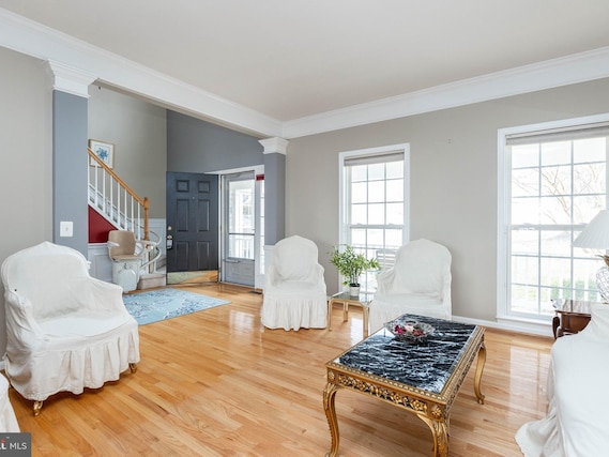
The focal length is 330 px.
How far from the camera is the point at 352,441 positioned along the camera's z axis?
1.81 meters

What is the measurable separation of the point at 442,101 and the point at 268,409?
3683 mm

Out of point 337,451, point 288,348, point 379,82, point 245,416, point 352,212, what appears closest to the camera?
point 337,451

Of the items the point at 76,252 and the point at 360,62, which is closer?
the point at 76,252

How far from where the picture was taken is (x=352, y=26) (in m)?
2.67

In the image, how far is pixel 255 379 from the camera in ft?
8.25

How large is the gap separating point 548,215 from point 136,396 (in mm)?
4062

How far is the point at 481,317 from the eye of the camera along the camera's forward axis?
3.71 metres

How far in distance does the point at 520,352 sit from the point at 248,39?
3.70 metres

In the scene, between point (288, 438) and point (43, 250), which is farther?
point (43, 250)

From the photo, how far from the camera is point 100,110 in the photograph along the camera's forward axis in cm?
644

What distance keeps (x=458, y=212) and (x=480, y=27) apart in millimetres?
1864

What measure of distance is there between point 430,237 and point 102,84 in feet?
12.6

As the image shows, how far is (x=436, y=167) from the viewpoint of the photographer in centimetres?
396

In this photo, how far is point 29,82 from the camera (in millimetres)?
2664

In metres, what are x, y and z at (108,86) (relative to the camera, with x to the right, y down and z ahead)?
(-1.91, -1.38, 3.18)

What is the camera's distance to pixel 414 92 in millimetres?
3987

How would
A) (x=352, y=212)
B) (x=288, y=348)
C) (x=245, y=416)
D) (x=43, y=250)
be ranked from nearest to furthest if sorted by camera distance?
(x=245, y=416), (x=43, y=250), (x=288, y=348), (x=352, y=212)

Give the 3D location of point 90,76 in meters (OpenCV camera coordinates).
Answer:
(-1.92, -1.36, 2.92)

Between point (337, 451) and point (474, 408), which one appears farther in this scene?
point (474, 408)

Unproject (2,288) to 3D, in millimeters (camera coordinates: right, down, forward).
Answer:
(-2387, 474, 2572)

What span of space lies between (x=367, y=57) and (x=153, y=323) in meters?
3.68

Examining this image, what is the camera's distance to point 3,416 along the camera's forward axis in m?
1.48
